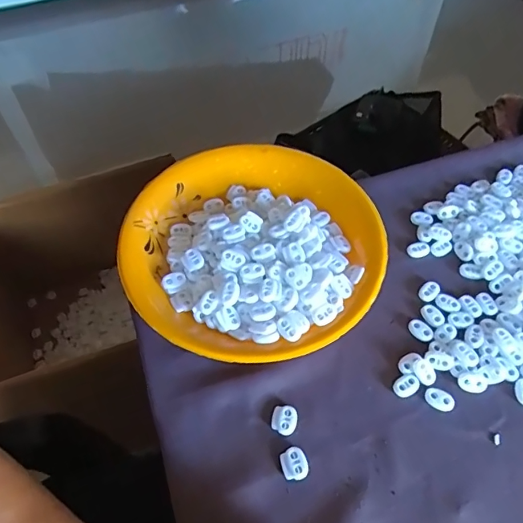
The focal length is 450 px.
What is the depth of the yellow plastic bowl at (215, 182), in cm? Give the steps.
Opposite edges: (117, 253), (388, 253)
Actual size ~ 26.1 cm
Size in pixels = 388 - 117 = 271 px
Distance = focal length * actual size / size in pixels = 450 * 26.1 / 271 = 43.3 cm
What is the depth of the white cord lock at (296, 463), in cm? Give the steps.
Opposite edges: (294, 446), (294, 481)
Actual size ~ 2.6 cm
Size in pixels = 481 - 446 = 35 px
Distance = focal length * actual size / size in pixels = 450 * 2.6 / 35 = 33.4 cm
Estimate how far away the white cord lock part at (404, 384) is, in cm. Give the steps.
Opposite edges: (392, 386), (420, 386)
Actual size ~ 2.3 cm
Size in pixels = 420 - 392 = 28 px
Distance = focal length * actual size / size in pixels = 450 * 2.3 / 28 = 37.0 cm
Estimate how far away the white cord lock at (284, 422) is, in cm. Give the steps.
Opposite edges: (285, 405), (285, 436)
Actual size ~ 2.5 cm
Size in pixels = 436 - 405 = 31 px
Distance = focal length * actual size / size in pixels = 450 * 2.5 / 31 = 36.3 cm
